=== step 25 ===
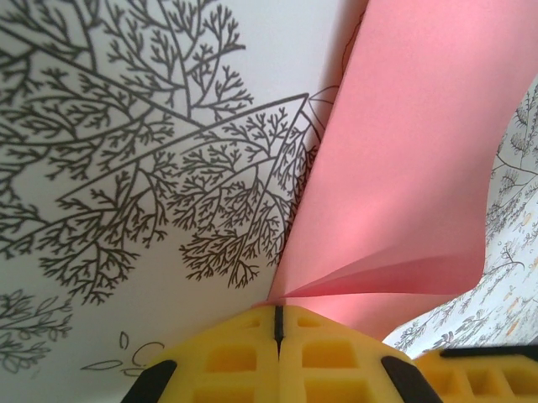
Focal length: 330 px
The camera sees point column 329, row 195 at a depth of 8.6 centimeters.
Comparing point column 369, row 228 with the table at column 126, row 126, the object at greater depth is point column 369, row 228.
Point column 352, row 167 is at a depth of 8.6 centimeters.
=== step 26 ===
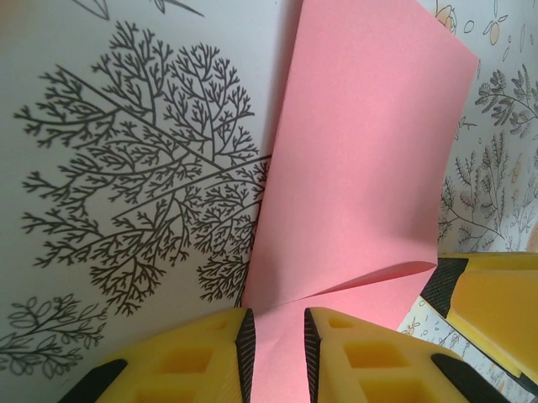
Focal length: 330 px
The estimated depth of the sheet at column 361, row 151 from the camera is 10.5 centimeters.
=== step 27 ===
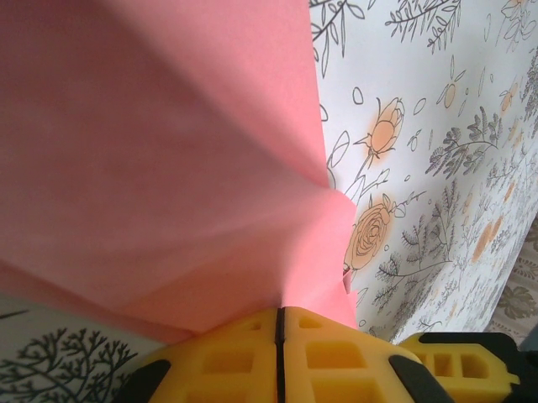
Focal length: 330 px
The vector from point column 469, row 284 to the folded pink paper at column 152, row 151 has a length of 34.2 centimeters.
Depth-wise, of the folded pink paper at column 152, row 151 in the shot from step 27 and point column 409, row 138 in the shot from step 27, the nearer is the folded pink paper at column 152, row 151 in the shot from step 27.
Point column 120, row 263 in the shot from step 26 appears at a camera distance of 6.9 centimeters.
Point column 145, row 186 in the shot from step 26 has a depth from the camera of 6.9 centimeters.
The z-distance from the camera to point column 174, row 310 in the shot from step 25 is 7.4 centimeters.
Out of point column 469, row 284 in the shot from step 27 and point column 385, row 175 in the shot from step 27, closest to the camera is point column 385, row 175 in the shot from step 27.
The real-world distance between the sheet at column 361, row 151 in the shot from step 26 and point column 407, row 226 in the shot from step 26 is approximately 4.7 centimeters.
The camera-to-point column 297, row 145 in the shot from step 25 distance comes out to 7.3 centimeters.
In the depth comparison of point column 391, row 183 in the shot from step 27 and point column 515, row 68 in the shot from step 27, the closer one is point column 391, row 183 in the shot from step 27.
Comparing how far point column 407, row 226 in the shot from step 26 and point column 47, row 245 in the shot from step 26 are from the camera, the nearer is point column 47, row 245 in the shot from step 26.
